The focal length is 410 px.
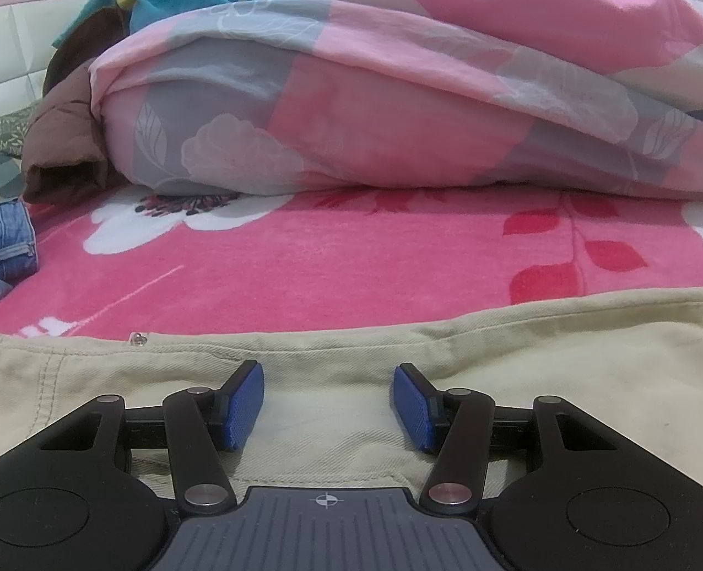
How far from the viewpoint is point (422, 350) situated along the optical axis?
156 mm

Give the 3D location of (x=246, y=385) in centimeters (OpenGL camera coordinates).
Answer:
(-3.2, -3.1, -12.2)

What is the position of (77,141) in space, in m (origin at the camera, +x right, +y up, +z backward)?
(-0.288, 0.152, -0.350)

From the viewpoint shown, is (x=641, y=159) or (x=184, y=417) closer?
(x=184, y=417)

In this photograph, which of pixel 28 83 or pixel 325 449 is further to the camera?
pixel 28 83

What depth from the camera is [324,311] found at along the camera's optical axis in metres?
0.22

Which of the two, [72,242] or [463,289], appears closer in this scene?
[463,289]

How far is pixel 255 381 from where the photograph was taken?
0.434ft

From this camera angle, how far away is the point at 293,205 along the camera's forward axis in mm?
349

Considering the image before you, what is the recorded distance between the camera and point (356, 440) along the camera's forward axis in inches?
4.81

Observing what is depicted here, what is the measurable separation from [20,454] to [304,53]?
0.982 feet

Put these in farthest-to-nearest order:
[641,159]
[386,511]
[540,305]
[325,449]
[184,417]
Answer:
[641,159]
[540,305]
[325,449]
[184,417]
[386,511]

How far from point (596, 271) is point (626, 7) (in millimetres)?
195

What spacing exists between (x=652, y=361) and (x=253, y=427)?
0.16 meters

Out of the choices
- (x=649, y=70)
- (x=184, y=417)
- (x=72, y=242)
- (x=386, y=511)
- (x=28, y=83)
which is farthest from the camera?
(x=28, y=83)

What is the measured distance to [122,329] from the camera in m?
0.21

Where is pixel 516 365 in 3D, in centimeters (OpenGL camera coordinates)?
(6.6, -3.2, -15.4)

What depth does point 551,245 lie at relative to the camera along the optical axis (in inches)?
10.25

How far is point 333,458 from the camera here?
0.383 feet

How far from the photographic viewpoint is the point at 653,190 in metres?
0.29

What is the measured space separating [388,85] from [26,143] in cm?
39.5

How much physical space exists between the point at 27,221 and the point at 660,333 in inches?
19.70

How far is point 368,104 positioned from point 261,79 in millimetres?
85
